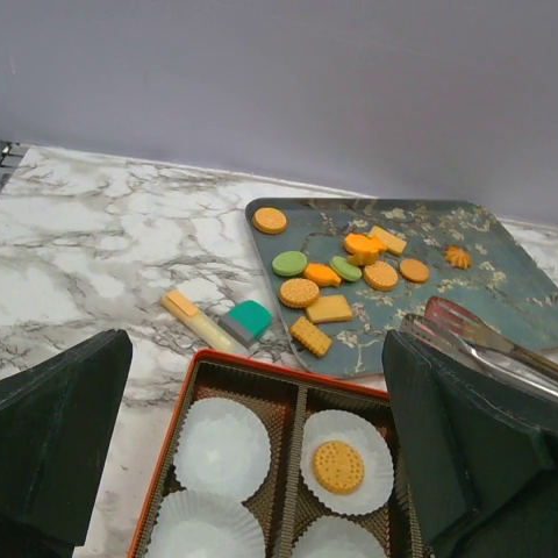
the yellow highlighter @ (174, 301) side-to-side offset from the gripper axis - Left by 4.2 in.
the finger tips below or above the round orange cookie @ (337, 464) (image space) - Above.
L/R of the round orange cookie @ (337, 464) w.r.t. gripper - Right.
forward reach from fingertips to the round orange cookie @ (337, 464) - 2.4 in.
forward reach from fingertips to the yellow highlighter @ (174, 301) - 9.1 in.
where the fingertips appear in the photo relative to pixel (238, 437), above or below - Above.
